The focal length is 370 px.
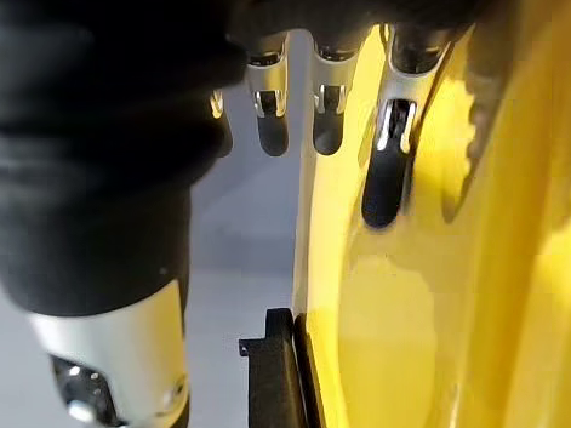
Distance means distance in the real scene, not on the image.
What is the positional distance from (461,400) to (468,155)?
69 mm

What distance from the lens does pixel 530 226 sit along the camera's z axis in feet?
0.266

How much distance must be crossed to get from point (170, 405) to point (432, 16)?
11.0 centimetres

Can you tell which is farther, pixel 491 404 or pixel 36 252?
pixel 491 404

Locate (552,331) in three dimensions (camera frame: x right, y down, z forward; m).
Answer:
(0.060, 0.026, 0.078)

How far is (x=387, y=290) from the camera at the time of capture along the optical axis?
0.503ft

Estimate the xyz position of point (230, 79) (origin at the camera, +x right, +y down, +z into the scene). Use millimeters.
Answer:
(-9, -23, 62)

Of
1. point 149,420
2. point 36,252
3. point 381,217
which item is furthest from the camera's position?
point 381,217

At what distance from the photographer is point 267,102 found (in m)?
0.151

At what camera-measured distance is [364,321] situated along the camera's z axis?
0.599 ft

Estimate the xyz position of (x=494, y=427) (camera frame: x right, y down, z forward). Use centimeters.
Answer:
(5.6, 5.7, 9.6)

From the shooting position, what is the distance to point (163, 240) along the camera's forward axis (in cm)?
7.0

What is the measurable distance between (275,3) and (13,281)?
0.069 meters

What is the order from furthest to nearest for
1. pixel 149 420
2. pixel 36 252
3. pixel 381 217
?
pixel 381 217 > pixel 149 420 > pixel 36 252

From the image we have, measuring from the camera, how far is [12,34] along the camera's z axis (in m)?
0.046

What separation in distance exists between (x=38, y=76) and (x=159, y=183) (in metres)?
0.021

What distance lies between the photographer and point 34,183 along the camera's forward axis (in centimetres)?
5.8

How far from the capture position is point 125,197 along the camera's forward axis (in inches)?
2.38

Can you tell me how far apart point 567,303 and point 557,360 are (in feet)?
0.046

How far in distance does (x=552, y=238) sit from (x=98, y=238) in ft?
0.299

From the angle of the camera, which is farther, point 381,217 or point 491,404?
point 381,217

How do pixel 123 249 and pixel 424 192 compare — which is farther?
pixel 424 192

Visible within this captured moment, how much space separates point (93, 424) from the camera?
0.089 metres
